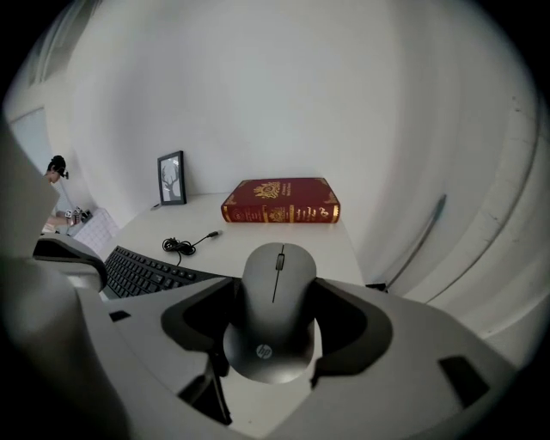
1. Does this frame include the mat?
Nope
2. If you stretched a string from the point at [172, 266] straight to the dark grey wireless mouse near [275, 310], how long would it be (inches)?
Approximately 9.0 inches.
3. Note to self: check how much farther the point at [351, 235] is from the camera than the point at [394, 184]. Report lengths in inches.
5.6 inches farther.
